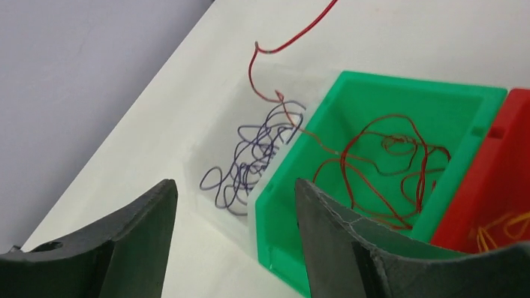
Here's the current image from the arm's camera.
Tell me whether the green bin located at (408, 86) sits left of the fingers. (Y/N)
N
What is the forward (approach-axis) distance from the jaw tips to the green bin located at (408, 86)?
The along-axis distance from the fingertips to the green bin located at (408, 86) works out to 10.5 cm.
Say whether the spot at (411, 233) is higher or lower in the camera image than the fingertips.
In the camera image, the spot at (411, 233) appears lower than the fingertips.
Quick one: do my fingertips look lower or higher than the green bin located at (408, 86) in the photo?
In the photo, the fingertips appear lower than the green bin located at (408, 86).
